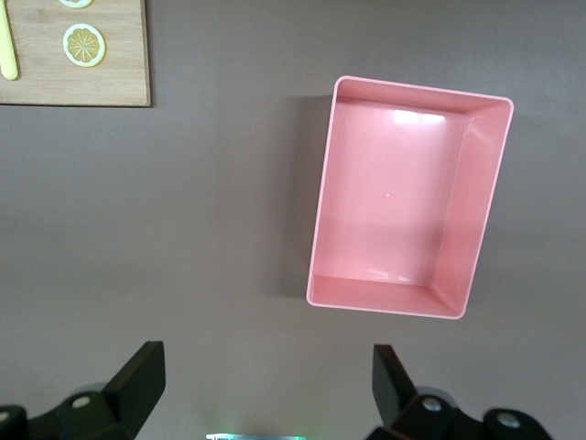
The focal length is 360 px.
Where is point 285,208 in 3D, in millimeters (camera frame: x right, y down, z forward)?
(-17, -21, 590)

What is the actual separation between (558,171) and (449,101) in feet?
0.802

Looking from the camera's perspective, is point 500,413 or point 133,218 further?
point 133,218

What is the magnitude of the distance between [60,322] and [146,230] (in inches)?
9.28

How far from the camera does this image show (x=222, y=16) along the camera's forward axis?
524 mm

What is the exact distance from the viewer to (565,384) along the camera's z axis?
671mm

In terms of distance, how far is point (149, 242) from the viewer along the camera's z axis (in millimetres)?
597

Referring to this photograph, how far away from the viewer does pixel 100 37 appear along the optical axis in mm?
517

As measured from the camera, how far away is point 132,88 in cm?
53.6

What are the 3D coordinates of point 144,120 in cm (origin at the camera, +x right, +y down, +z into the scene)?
(-23.8, -15.9, 55.5)

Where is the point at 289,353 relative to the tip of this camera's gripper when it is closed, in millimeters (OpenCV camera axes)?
(1, 182, 484)

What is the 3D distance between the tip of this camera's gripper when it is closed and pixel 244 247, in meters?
0.446

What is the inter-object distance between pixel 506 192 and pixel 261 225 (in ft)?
1.365

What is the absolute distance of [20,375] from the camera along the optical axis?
64.4 centimetres

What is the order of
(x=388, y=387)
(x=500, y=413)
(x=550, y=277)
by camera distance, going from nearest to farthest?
(x=500, y=413), (x=388, y=387), (x=550, y=277)

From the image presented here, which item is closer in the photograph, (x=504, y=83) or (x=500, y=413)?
(x=500, y=413)

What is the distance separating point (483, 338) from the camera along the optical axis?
648 millimetres

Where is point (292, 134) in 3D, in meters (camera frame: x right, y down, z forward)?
(-0.004, -0.139, 0.565)

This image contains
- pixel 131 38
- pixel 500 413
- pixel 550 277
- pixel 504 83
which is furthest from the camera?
pixel 550 277

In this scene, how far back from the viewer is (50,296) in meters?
0.613

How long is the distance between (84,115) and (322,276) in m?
0.464

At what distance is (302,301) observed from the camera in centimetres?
62.6

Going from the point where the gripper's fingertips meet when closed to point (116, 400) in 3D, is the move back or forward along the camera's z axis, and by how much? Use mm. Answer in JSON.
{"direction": "back", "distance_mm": 51}

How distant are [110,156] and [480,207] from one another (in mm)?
575

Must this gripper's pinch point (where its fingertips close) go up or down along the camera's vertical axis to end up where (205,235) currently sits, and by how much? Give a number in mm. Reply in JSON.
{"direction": "up", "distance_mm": 37}

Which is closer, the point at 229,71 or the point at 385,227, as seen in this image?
the point at 229,71

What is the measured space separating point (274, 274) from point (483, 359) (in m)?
0.426
